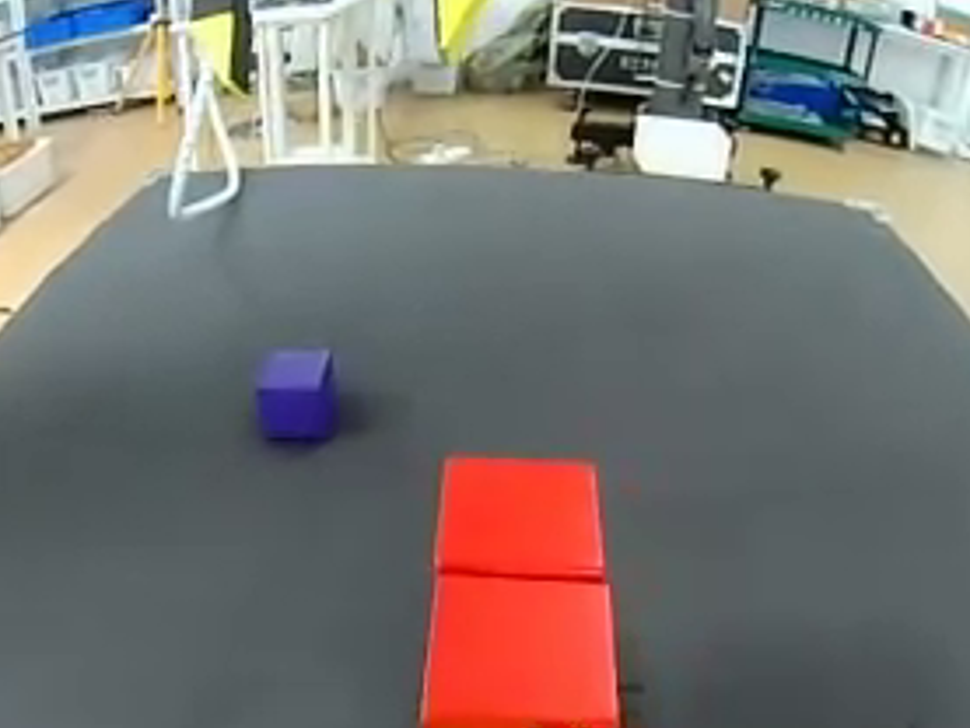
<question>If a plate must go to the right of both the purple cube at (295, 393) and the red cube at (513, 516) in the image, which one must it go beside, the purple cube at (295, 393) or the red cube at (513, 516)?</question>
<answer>The red cube.</answer>
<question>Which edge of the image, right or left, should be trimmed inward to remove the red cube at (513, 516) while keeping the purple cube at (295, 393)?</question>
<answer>Right.</answer>
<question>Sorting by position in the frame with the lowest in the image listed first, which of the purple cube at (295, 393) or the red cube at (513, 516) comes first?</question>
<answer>The red cube.</answer>
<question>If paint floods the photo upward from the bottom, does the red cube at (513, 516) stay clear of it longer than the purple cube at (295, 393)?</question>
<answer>No.</answer>
